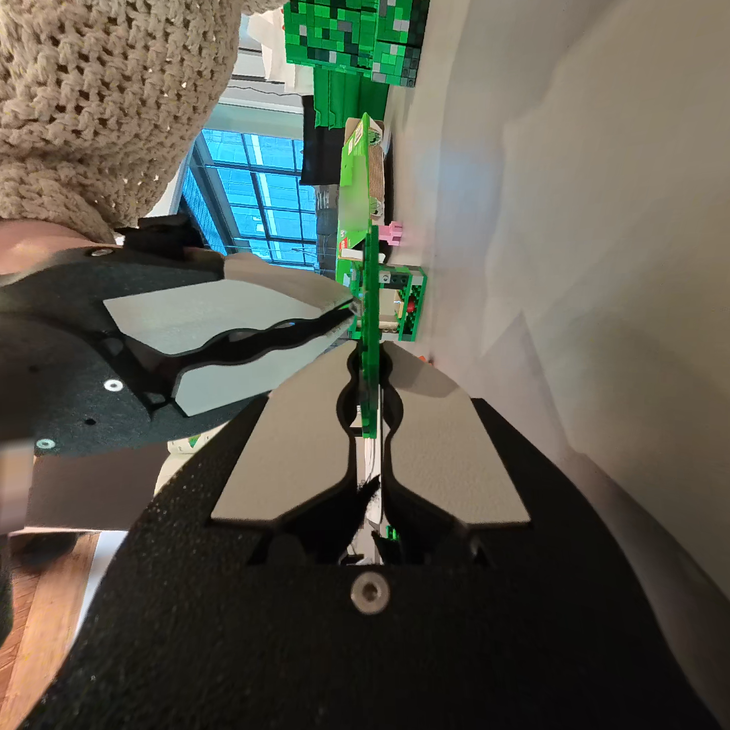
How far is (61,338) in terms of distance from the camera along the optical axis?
0.11 m

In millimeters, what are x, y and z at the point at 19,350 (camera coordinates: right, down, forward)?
(-117, -5, 110)

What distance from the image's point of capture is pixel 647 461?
3.18 inches

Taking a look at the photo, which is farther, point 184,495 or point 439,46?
point 439,46

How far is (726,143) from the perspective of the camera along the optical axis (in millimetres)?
68

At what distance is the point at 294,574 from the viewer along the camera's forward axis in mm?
51

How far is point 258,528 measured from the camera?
62mm

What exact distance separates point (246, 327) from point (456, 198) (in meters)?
0.17

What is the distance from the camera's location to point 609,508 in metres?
0.09

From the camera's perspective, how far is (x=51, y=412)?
128mm

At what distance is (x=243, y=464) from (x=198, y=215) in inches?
210.27

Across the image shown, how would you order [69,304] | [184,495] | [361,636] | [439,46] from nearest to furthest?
1. [361,636]
2. [184,495]
3. [69,304]
4. [439,46]

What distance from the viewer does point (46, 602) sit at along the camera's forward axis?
300.0 centimetres

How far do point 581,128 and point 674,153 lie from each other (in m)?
0.04

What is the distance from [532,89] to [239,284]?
0.15 m

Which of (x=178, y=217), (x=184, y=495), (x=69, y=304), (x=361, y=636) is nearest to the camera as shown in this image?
(x=361, y=636)

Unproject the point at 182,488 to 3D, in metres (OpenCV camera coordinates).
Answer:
(-0.039, 0.026, 0.069)

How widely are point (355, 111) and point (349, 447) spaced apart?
27.84 inches

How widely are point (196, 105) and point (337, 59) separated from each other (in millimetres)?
295

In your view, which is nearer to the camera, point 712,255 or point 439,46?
point 712,255

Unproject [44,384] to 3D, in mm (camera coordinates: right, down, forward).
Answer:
(-118, 7, 120)

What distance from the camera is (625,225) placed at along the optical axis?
0.09 metres

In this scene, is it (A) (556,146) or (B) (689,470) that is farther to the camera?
(A) (556,146)
